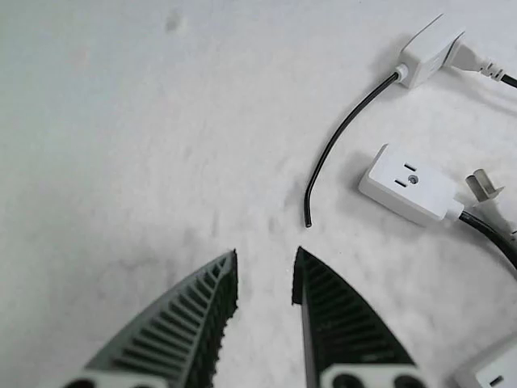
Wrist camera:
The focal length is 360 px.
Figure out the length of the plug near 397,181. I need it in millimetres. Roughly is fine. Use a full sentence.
Judging from the image, the plug near 397,181 is about 56mm long.
